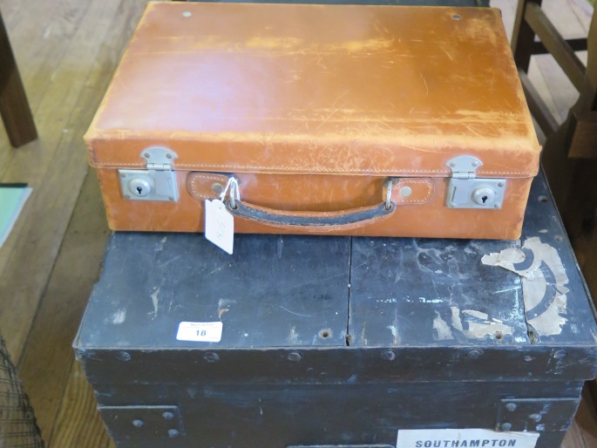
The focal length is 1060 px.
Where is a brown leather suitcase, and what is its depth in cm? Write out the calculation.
Location: (318, 120)
Endpoints: (97, 117), (532, 127)
Span in pixels = sqrt((532 - 97)**2 + (127 - 117)**2) = 435 px
True span ~ 39.8 cm
Distance = focal length * true span / span in pixels = 1060 * 39.8 / 435 = 97.0 cm
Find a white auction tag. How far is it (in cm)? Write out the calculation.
Location: (219, 225)
Endpoints: (211, 199), (228, 254)
Span in pixels = sqrt((228 - 211)**2 + (254 - 199)**2) = 58 px
True span ~ 5.3 cm
Distance = focal length * true span / span in pixels = 1060 * 5.3 / 58 = 96.9 cm
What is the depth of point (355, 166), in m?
0.937
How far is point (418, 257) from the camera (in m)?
0.981
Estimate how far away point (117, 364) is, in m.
0.911
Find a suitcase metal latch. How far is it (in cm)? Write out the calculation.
Location: (152, 178)
Endpoints: (124, 198), (176, 157)
Span in pixels = sqrt((176 - 124)**2 + (198 - 157)**2) = 66 px
True span ~ 5.9 cm
Distance = focal length * true span / span in pixels = 1060 * 5.9 / 66 = 94.8 cm
